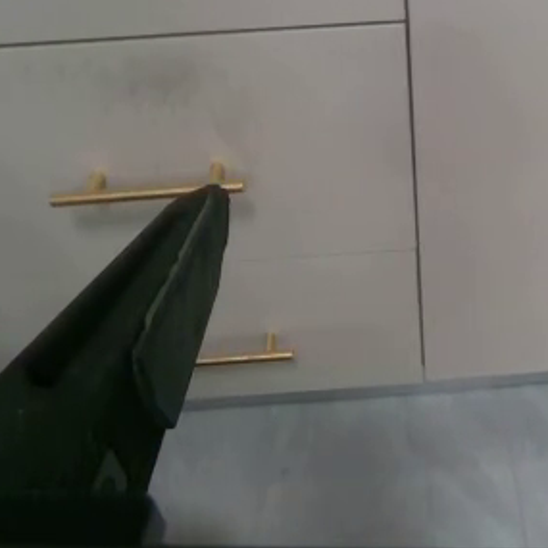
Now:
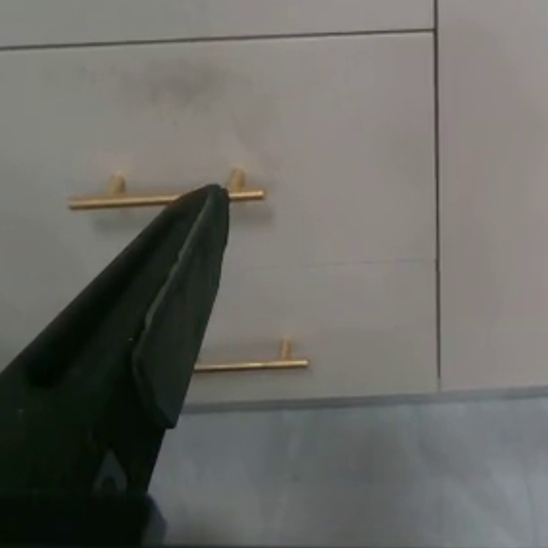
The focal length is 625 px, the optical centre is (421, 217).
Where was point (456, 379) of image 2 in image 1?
[441, 368]
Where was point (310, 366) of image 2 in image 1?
[295, 358]
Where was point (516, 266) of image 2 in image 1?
[495, 254]
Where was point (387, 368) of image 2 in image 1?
[372, 359]
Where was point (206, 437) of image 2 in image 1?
[197, 434]
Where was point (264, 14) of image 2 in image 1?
[238, 8]
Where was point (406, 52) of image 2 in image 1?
[379, 45]
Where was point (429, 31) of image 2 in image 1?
[401, 22]
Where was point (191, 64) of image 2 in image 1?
[168, 59]
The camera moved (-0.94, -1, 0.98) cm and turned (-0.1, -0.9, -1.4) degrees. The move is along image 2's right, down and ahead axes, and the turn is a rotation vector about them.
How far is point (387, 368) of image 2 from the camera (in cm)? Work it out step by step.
Match in image 1: (372, 359)
Lens distortion: small
Without the rotation = (372, 359) rotated by (0.1, 0.9, 1.4) degrees = (378, 357)
Shift in y = 357 - 368 = -11 px
Pixels from centre = 357 - 217 = 140 px
Depth = (focal length × move down - pixels from centre × move ahead) / shift = (625 × (-1) - 140 × 0.98) / (-11) = (-625 - 137.2) / (-11) = -762.2 / (-11) = 69.3 cm
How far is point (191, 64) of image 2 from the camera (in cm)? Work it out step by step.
Match in image 1: (168, 59)
Lens distortion: small
Without the rotation = (168, 59) rotated by (0.1, 0.9, 1.4) degrees = (183, 53)
Shift in y = 53 - 64 = -11 px
Pixels from centre = 53 - 217 = -164 px
Depth = (focal length × move down - pixels from centre × move ahead) / shift = (625 × (-1) - (-164) × 0.98) / (-11) = (-625 - (-160.72)) / (-11) = -464.28 / (-11) = 42.2 cm
